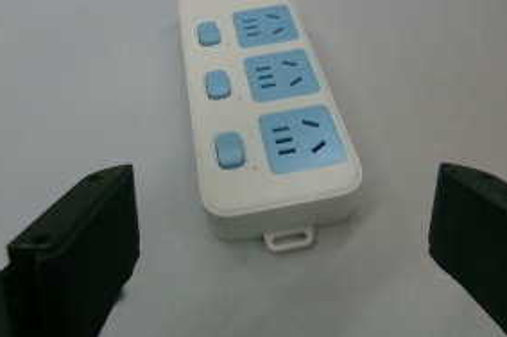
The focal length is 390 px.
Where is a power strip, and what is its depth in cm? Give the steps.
Location: (269, 104)
Endpoints: (192, 126), (335, 106)
Span in pixels = sqrt((335 - 192)**2 + (126 - 106)**2) = 144 px
Physical span ~ 7.1 cm
Distance from the camera = focal length * physical span / span in pixels = 390 * 7.1 / 144 = 19.2 cm
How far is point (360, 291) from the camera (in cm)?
16.5
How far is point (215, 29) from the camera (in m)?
0.225
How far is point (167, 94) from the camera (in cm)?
24.0
